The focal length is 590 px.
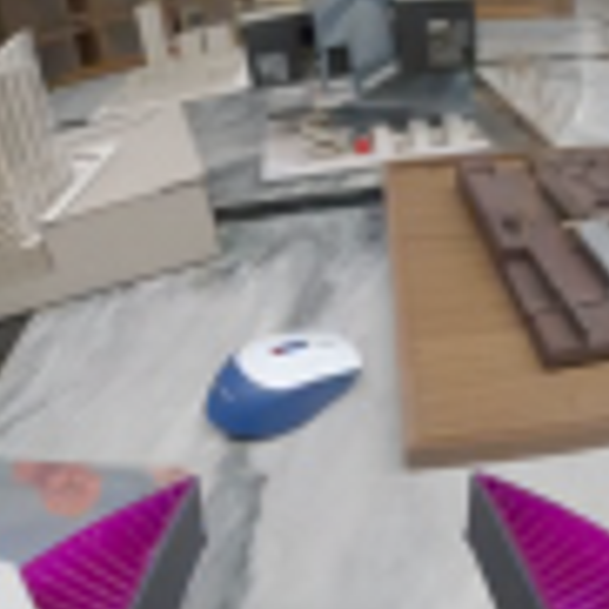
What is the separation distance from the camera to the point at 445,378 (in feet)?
1.262

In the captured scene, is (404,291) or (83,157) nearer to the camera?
(404,291)

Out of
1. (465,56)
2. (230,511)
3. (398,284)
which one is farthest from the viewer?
(465,56)

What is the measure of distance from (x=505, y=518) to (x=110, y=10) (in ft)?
10.215

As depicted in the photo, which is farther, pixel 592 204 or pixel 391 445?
pixel 592 204

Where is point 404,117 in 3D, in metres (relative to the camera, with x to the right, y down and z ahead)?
(0.132, -0.245, 0.734)

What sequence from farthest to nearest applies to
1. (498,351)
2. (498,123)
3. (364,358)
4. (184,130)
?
(498,123) → (184,130) → (364,358) → (498,351)

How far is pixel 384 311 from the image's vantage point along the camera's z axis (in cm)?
47.3

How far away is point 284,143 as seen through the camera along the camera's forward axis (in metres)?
0.804

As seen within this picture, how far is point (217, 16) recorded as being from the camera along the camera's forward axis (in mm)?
2793

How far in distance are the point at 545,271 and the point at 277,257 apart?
0.258 metres

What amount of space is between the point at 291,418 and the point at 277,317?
0.126 m

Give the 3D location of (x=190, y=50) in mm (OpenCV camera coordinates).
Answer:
(-334, -731, 1564)

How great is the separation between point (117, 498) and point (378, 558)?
0.546 feet

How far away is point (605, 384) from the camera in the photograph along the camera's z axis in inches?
13.81

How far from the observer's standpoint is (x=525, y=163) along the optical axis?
593 mm

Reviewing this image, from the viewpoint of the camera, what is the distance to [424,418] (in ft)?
1.175

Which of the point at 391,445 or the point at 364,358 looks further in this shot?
the point at 364,358

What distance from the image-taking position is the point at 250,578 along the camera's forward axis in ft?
0.955

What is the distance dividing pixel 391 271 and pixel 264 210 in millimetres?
230

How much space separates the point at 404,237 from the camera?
0.545 meters

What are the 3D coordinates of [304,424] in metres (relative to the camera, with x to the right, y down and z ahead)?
(0.000, 0.080, 0.382)

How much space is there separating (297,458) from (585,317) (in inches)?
8.51
